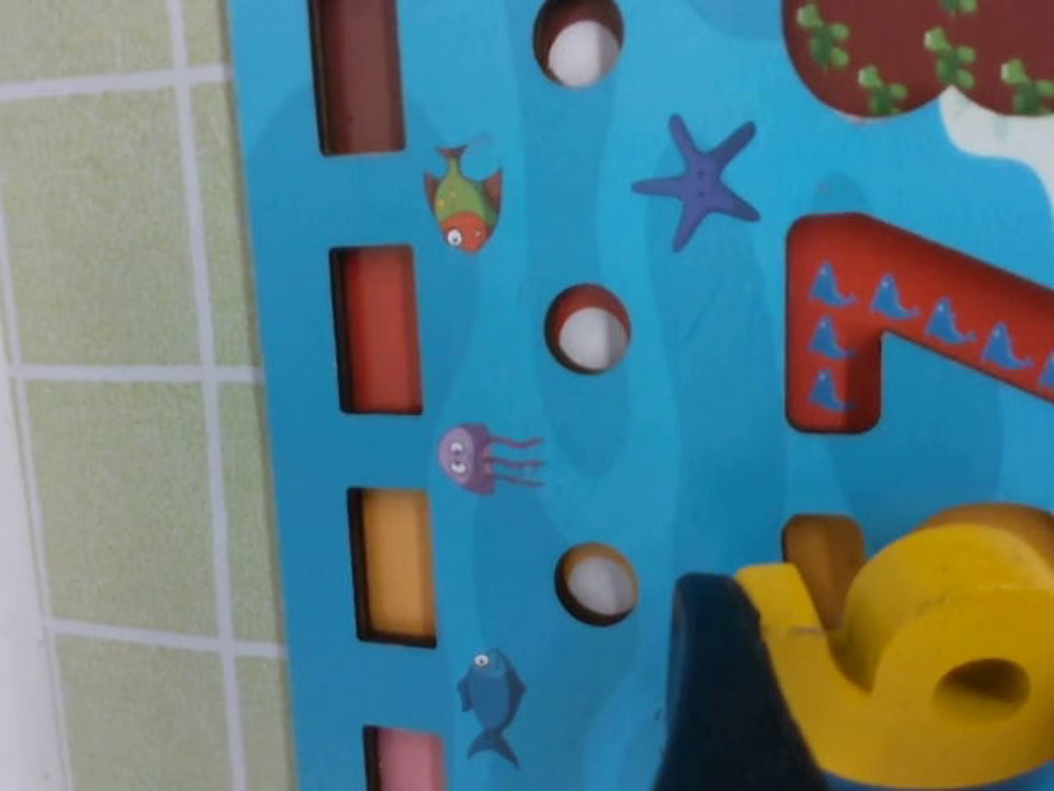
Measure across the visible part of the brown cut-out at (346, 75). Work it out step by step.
Actual size ≈ 1.3 cm
Edge pixels: (315, 78), (399, 72)
Size in the image = √((399 − 315)² + (78 − 72)²) = 84 px
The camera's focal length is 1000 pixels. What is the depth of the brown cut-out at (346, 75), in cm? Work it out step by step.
Depth = focal length × actual size ÷ size in the image = 1000 × 1.3 ÷ 84 = 15.5 cm
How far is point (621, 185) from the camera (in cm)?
13.1
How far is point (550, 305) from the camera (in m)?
0.138
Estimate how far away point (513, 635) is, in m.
0.147
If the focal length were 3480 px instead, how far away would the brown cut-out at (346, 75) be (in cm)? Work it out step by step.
Depth = focal length × actual size ÷ size in the image = 3480 × 1.3 ÷ 84 = 53.9 cm
